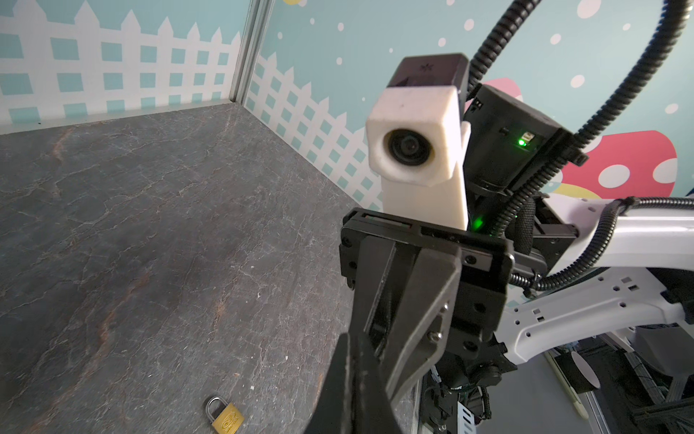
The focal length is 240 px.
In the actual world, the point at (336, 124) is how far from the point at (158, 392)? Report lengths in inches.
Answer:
I'd say 23in.
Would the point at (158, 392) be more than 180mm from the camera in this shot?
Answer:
Yes
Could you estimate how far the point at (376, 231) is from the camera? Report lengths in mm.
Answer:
Depth: 142mm.
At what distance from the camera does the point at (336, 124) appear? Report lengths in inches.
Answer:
That's 26in.
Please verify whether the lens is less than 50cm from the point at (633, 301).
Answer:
Yes
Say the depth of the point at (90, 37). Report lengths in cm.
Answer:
Around 39cm.
